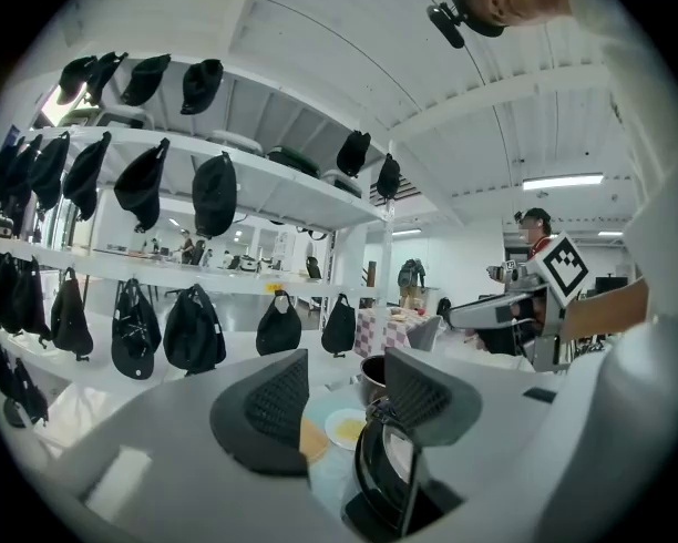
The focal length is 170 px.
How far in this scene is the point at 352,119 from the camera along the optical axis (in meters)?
1.335

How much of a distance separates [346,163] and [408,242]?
14.817ft

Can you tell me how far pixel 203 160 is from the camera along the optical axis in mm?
415

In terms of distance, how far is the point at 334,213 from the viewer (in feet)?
3.034

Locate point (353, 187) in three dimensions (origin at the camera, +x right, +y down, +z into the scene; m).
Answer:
(0.092, -0.525, 0.978)

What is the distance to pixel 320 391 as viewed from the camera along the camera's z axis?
1.791 ft

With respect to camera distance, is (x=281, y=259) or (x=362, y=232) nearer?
(x=362, y=232)

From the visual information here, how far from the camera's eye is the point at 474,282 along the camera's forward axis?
10.682ft

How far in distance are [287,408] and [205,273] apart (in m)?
0.526

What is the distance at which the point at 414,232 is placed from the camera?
450.5cm

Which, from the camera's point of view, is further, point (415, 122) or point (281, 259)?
point (281, 259)

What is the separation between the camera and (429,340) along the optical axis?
1.472 metres

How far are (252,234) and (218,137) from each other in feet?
16.711

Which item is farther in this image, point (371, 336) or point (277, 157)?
point (371, 336)

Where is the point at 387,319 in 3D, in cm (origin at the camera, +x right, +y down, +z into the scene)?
(39.2, 39.6, 131.1)

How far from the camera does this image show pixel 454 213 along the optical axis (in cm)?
314.1

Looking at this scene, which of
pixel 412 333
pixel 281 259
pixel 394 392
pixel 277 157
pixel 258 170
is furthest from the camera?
pixel 281 259

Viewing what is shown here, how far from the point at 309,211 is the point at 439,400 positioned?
1.006m

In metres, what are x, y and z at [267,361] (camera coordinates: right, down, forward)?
(-0.042, 0.053, 0.088)

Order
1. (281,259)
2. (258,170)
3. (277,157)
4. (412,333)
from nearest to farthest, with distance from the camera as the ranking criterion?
(258,170)
(277,157)
(412,333)
(281,259)

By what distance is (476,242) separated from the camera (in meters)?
3.289

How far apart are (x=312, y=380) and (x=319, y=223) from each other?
100.1cm
